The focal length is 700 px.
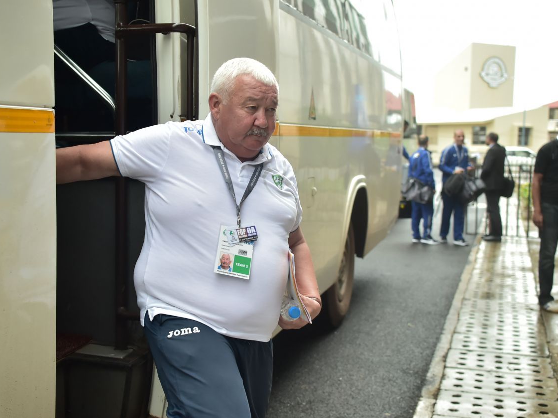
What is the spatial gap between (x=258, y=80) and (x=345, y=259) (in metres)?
4.36

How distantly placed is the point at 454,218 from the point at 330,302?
20.1 feet

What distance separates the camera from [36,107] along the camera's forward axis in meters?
2.16

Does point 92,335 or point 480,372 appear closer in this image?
point 92,335

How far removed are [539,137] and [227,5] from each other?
72.0 m

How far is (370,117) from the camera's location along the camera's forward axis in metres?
6.65

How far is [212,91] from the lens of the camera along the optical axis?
266 cm

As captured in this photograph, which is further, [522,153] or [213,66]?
[522,153]

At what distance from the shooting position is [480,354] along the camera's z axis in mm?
5691

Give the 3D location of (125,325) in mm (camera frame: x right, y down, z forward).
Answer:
(-689, 523, 3110)

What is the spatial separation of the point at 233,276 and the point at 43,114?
86cm

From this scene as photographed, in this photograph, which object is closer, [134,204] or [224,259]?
[224,259]

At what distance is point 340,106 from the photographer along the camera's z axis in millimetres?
5554

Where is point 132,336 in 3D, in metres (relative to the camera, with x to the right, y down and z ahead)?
(-0.67, 0.58, 3.16)

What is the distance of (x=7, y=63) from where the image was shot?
2.03 metres

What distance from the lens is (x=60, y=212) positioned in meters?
3.19

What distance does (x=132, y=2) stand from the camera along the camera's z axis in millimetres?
3029

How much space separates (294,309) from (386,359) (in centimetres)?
320

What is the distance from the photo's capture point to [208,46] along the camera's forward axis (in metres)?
3.15

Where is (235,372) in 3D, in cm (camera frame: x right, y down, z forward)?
(-16, 59, 251)

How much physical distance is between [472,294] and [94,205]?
5764 mm

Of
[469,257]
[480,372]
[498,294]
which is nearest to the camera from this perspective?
[480,372]

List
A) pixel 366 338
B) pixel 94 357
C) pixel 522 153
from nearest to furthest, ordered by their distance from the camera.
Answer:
pixel 94 357
pixel 366 338
pixel 522 153
